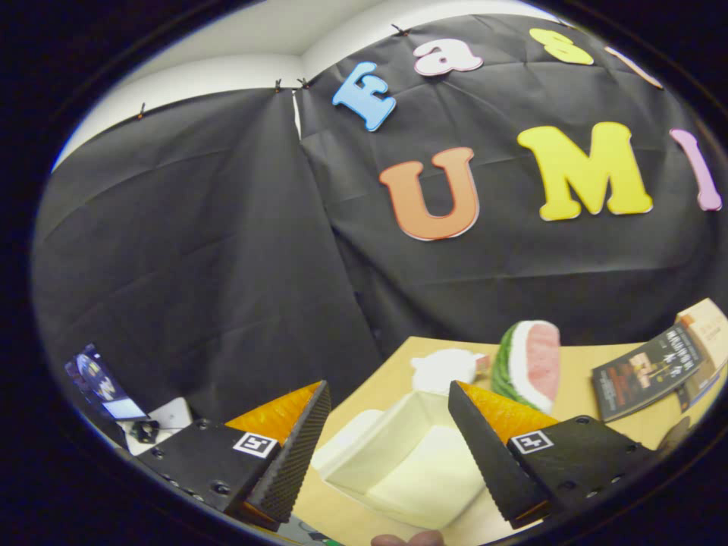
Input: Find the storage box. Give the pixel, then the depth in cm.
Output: (403, 459), 34.4 cm
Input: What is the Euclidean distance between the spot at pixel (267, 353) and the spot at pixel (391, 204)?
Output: 79.1 cm
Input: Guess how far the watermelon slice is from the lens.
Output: 34.0 cm
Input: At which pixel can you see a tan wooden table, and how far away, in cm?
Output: (374, 390), 64.2 cm
